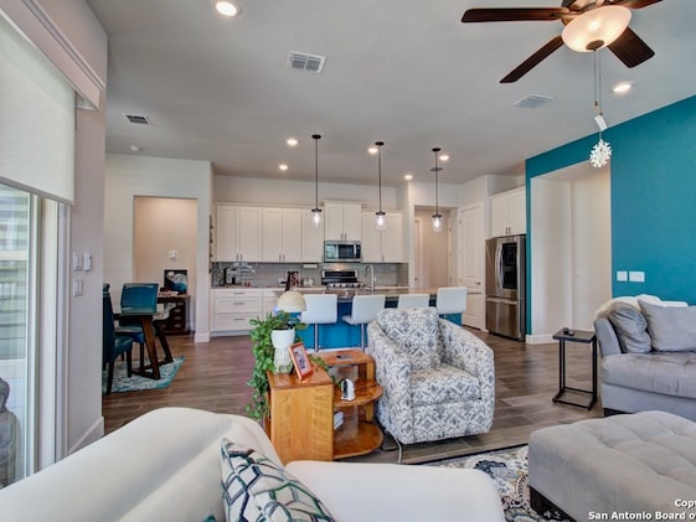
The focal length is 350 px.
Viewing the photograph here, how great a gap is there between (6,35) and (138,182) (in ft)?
13.9

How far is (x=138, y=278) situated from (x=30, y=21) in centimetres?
576

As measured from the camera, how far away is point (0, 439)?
5.76ft

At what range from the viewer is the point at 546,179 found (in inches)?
212

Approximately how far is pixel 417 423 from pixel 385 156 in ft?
13.3

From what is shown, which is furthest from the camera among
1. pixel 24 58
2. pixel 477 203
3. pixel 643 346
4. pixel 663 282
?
pixel 477 203

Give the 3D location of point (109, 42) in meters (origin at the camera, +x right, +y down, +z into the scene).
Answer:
(-1.78, -1.64, 2.72)

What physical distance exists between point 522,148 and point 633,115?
4.33 ft

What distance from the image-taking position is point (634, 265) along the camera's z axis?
3.97 m

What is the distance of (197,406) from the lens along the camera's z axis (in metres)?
3.10

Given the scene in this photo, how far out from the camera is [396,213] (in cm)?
709

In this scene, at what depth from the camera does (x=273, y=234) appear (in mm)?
6532

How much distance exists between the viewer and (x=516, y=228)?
5.66 meters

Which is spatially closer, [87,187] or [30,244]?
[30,244]

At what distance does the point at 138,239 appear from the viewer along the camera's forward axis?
21.8 feet

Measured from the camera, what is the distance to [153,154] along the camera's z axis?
17.6ft

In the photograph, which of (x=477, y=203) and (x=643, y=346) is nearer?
(x=643, y=346)

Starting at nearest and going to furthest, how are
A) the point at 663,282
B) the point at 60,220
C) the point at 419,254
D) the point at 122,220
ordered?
the point at 60,220
the point at 663,282
the point at 122,220
the point at 419,254

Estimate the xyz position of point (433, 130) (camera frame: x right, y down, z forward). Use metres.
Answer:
(1.07, -1.61, 4.34)

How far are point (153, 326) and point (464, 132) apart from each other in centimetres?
438

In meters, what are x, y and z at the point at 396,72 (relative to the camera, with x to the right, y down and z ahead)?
(0.42, -1.62, 3.03)

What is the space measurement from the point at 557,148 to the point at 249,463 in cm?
564

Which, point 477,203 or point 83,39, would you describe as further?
point 477,203
